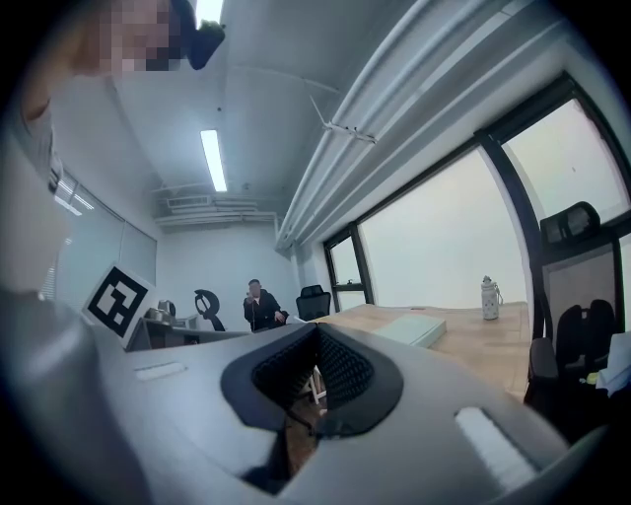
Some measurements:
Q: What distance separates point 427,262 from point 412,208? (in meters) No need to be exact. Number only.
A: 0.5
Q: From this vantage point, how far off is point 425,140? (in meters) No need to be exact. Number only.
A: 0.7
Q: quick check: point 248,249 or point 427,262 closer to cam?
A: point 427,262
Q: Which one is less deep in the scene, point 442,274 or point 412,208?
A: point 442,274
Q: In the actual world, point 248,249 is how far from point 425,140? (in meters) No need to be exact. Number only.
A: 3.5
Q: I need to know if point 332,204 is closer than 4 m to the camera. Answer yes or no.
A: Yes.
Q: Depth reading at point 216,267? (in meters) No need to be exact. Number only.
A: 2.8
